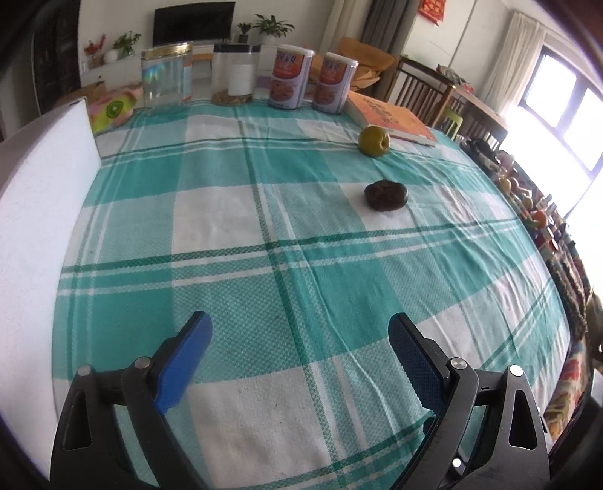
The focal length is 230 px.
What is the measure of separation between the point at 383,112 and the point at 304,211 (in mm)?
355

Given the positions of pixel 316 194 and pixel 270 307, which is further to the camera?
pixel 316 194

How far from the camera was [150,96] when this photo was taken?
0.885 feet

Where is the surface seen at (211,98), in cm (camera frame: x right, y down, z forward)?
(-15.8, -27.5, 33.8)

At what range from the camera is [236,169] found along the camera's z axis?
9.29 inches

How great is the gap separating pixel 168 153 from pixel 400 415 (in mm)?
351

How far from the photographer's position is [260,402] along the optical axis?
12.0cm

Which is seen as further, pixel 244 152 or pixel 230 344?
pixel 244 152

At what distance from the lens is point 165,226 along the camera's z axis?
0.582 ft

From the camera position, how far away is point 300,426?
114 millimetres

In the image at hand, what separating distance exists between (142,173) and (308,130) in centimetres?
24.4

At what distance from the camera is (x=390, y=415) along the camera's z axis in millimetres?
125

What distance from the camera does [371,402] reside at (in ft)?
0.427

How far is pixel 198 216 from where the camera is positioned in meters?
0.190

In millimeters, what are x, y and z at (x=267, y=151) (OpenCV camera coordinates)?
(-38, -120, 267)

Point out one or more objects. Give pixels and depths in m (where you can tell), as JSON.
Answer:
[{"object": "orange book", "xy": [392, 119], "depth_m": 0.398}, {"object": "green plaid tablecloth", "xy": [234, 234], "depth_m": 0.188}, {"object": "clear jar", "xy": [166, 77]}, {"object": "yellow-green round fruit", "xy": [373, 140], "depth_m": 0.293}, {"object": "white board", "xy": [34, 211]}, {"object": "plastic container", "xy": [234, 74], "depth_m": 0.296}]

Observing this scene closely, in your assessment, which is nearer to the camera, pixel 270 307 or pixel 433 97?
pixel 270 307

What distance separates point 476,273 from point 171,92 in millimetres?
525
